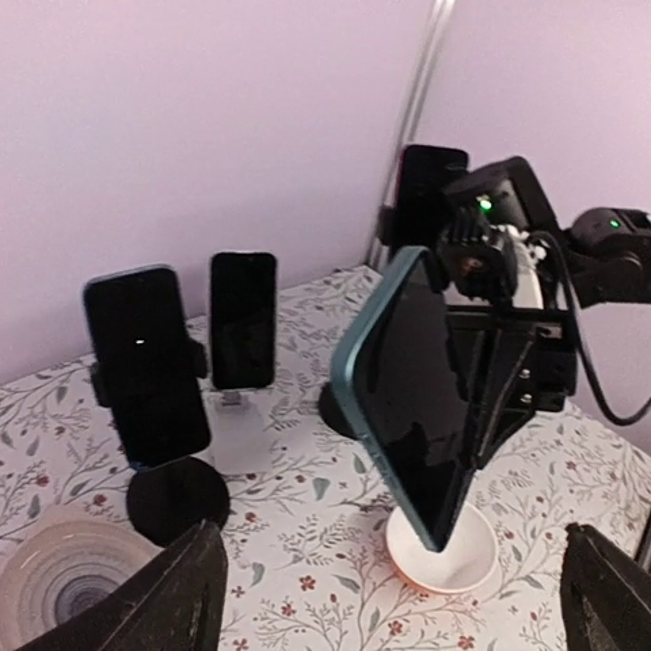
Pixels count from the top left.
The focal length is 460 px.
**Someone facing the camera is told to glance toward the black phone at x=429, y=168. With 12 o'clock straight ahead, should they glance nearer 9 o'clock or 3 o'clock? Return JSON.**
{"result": "9 o'clock"}

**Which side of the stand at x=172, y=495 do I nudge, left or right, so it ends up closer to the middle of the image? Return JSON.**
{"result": "left"}

